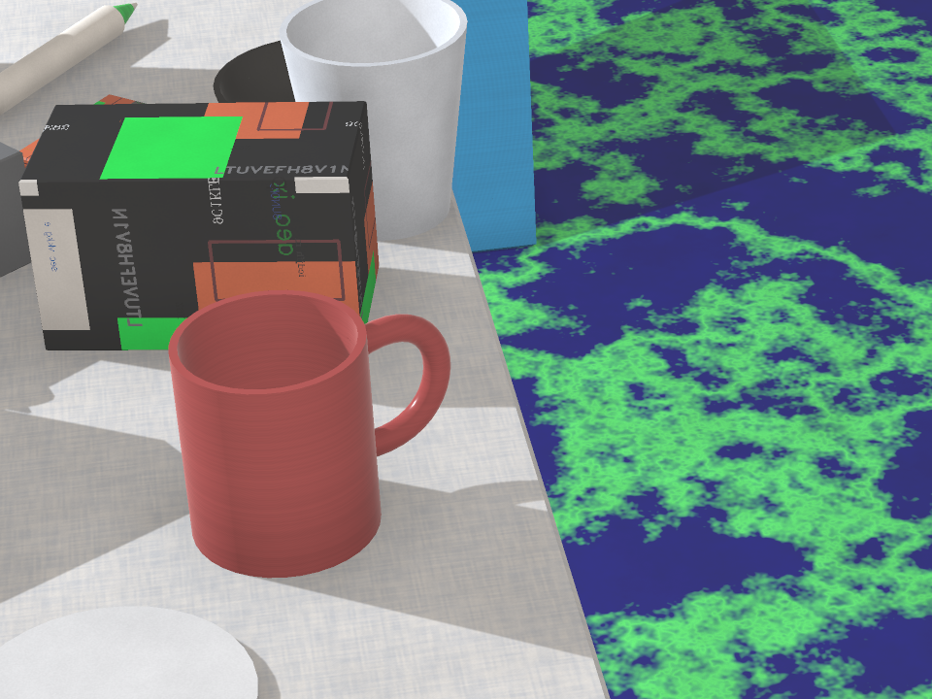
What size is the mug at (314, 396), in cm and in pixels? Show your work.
Physical size ≈ 9.6 cm
Edges: (301, 291), (336, 564)
Size in pixels = sqrt((336 - 301)^2 + (564 - 291)^2) = 275 px
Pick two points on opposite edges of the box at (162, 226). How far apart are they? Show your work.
Physical size ≈ 14.0 cm
Edges: (26, 228), (374, 224)
Size in pixels = sqrt((374 - 26)^2 + (228 - 224)^2) = 348 px
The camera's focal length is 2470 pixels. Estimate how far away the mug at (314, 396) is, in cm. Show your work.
Distance = focal length * physical size / size in pixels = 2470 * 9.6 / 275 = 86.2 cm
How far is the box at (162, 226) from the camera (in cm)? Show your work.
Distance = focal length * physical size / size in pixels = 2470 * 14.0 / 348 = 99.4 cm
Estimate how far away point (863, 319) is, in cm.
235.4
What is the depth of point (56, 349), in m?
0.985
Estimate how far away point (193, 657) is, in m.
0.809
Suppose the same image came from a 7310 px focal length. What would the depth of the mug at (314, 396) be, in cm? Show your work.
Distance = focal length * physical size / size in pixels = 7310 * 9.6 / 275 = 255.2 cm
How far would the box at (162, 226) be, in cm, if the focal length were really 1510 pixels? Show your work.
Distance = focal length * physical size / size in pixels = 1510 * 14.0 / 348 = 60.7 cm
